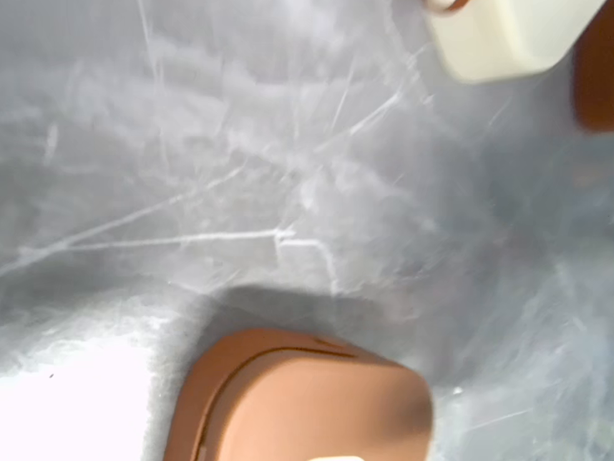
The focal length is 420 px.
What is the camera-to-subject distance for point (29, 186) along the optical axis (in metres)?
0.10

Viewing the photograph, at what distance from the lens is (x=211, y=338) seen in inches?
5.74

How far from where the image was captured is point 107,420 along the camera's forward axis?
0.398 feet

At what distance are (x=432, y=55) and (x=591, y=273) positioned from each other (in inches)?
8.15

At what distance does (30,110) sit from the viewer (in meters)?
0.10

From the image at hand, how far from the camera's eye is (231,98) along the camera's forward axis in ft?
0.47

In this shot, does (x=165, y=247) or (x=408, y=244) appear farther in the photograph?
(x=408, y=244)

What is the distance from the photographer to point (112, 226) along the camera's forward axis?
4.60 inches

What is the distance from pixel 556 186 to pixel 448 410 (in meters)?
0.14

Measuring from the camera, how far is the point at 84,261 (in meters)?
0.11

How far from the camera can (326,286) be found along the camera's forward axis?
0.18 metres

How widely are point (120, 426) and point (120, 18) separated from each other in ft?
0.39

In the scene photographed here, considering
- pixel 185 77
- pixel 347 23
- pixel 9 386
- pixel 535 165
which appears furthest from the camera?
pixel 535 165

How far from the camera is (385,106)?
19.2 centimetres

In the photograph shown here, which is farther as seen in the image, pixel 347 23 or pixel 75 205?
pixel 347 23

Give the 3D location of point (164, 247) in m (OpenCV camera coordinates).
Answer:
(-0.046, 0.005, 0.130)

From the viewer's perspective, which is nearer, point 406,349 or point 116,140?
point 116,140

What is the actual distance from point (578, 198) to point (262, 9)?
0.24 meters

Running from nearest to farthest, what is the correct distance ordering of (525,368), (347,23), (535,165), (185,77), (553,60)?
(185,77), (347,23), (553,60), (535,165), (525,368)

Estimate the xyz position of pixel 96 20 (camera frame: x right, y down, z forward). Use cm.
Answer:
(-5.9, -5.6, 10.9)

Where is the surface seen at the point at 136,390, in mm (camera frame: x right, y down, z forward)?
(-56, 50, 128)

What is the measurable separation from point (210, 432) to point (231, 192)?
0.07 metres

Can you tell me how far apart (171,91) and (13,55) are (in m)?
0.05
